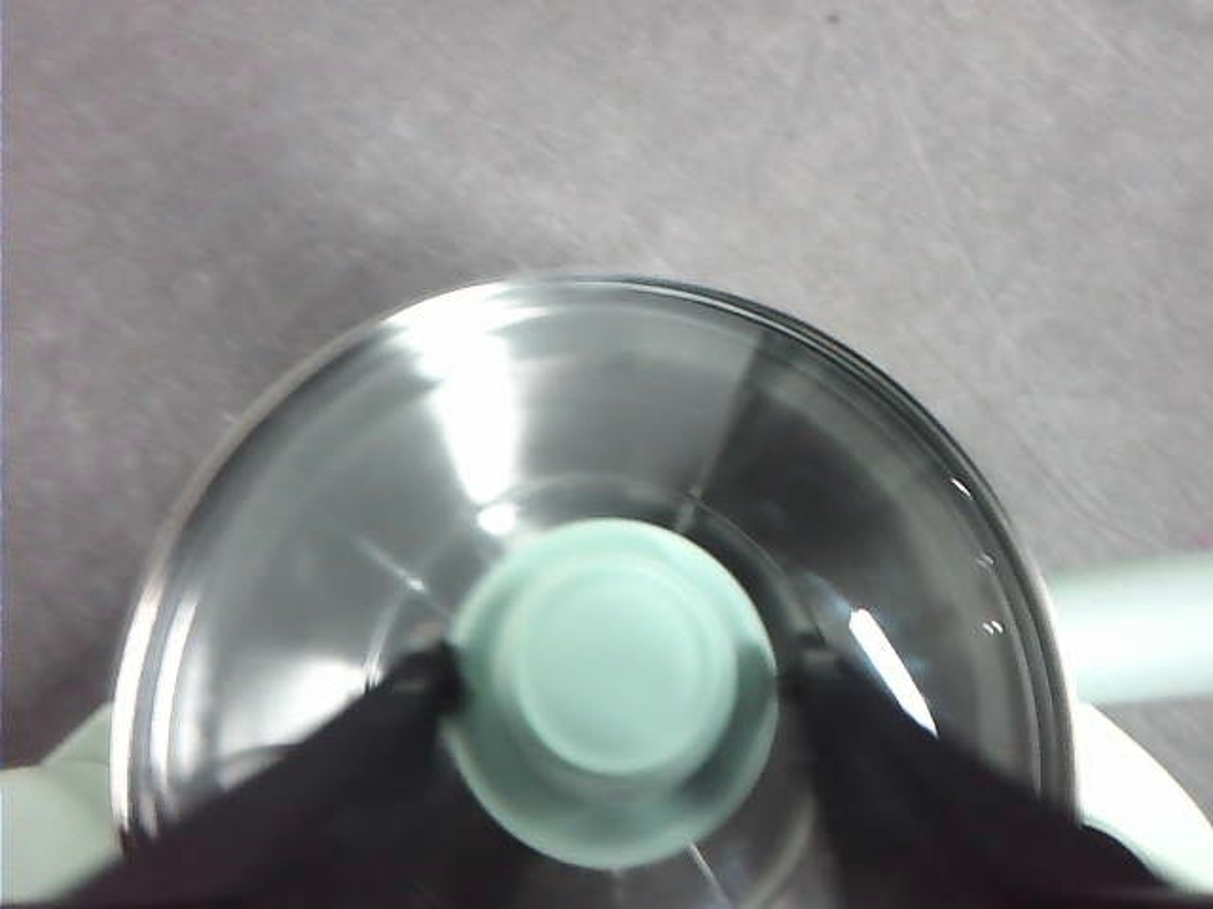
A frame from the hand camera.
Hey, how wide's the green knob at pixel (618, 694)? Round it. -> 0.05 metres
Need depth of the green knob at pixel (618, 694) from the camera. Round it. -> 0.11 metres
